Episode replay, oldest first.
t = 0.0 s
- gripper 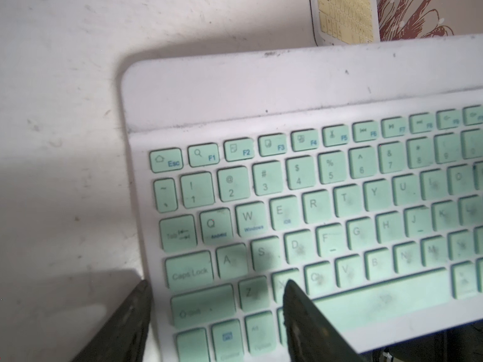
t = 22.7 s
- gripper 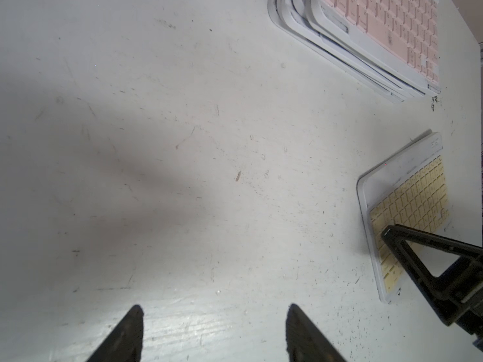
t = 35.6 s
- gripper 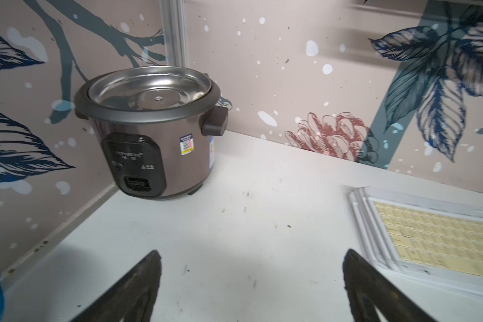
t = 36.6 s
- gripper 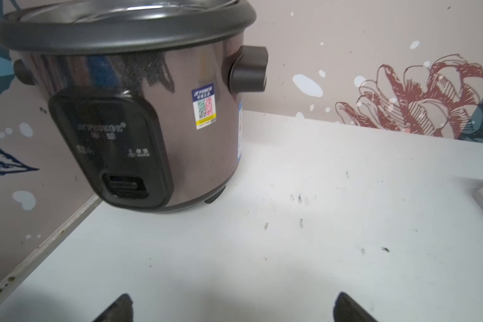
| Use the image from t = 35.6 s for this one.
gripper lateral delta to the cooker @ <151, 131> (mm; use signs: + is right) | -122 |
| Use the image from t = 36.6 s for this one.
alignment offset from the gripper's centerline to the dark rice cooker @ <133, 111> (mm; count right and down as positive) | -62, -65 |
